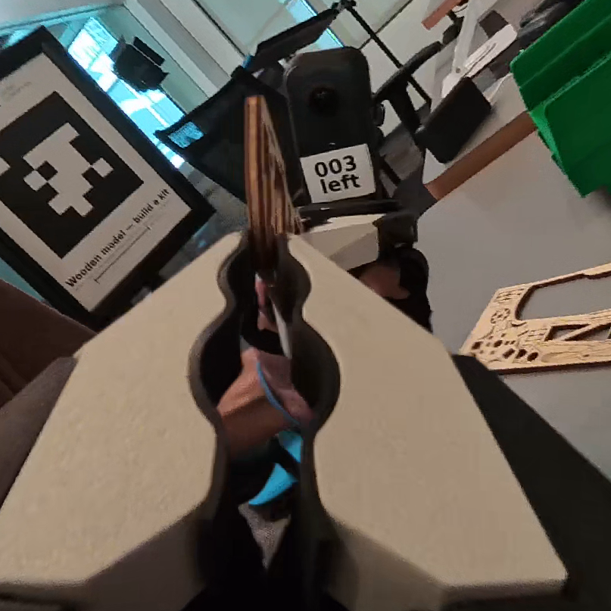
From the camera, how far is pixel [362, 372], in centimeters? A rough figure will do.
approximately 9 cm
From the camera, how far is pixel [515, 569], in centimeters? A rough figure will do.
approximately 7 cm
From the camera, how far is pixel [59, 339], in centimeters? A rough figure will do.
approximately 48 cm
